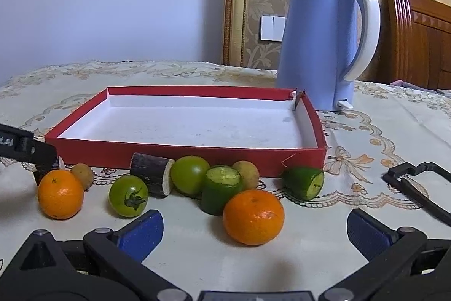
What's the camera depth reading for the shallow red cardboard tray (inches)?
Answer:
15.4
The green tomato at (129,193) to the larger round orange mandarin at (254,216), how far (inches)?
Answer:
3.9
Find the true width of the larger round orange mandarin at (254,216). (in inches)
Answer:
1.8
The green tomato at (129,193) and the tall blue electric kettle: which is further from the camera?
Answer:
tall blue electric kettle
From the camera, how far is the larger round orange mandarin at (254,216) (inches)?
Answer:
7.6
